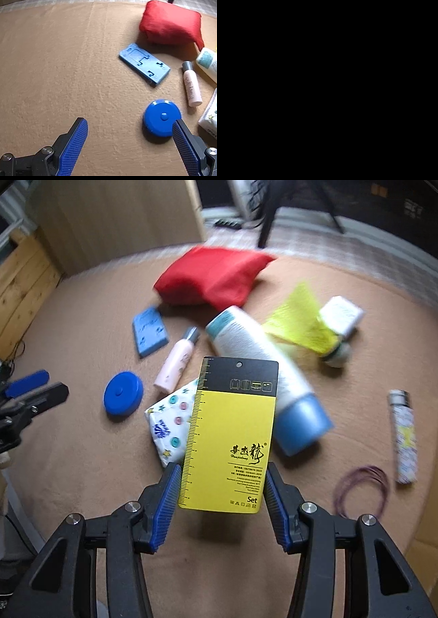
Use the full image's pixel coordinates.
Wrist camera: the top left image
the blue disc seen at (160, 116) distance from point (120, 35):
15.4 centimetres.
the blue disc seen at (160, 116) vs point (120, 35) nearer:
The blue disc seen at (160, 116).
depth at point (23, 104):
19.8 centimetres.
farther one between point (42, 71) and point (19, 116):
Point (42, 71).
